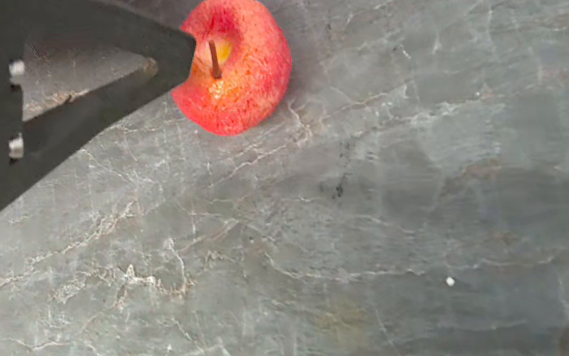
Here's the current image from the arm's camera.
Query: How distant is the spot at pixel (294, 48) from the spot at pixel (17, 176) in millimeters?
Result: About 165 mm.
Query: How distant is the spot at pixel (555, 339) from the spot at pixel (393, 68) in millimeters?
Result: About 112 mm.
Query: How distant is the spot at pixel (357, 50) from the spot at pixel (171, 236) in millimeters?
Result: About 121 mm.
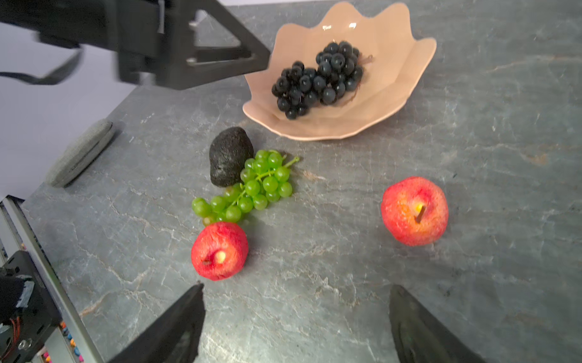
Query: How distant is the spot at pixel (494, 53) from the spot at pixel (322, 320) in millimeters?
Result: About 391 mm.
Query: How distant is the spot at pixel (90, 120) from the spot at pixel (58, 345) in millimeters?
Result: About 492 mm.
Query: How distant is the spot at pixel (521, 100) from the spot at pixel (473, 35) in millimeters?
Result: About 132 mm.
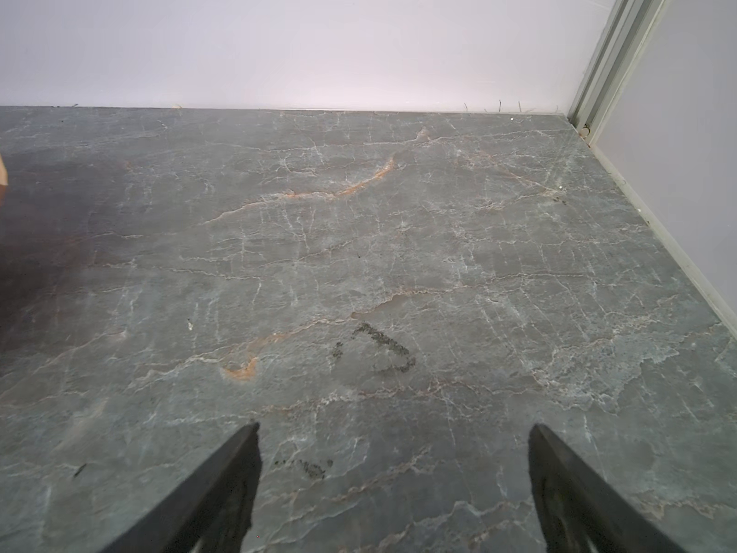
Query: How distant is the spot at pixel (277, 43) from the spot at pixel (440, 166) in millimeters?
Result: About 239 mm.
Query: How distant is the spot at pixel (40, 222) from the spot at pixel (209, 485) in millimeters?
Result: About 303 mm.
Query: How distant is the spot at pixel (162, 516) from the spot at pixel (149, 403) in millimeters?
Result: About 134 mm.
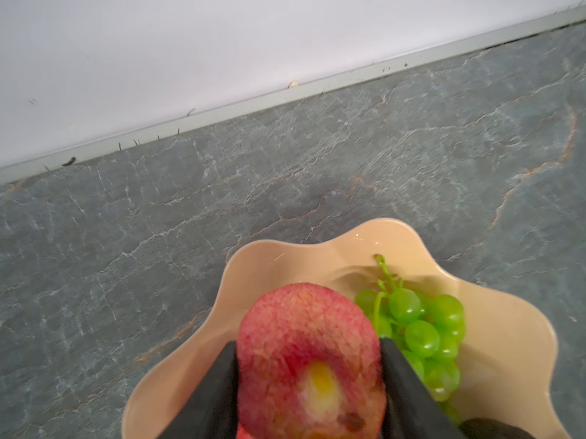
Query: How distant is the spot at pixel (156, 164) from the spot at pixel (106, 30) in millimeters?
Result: About 107 mm.
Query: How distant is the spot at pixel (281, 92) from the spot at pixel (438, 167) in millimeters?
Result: About 188 mm.
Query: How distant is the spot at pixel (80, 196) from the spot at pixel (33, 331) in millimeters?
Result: About 116 mm.
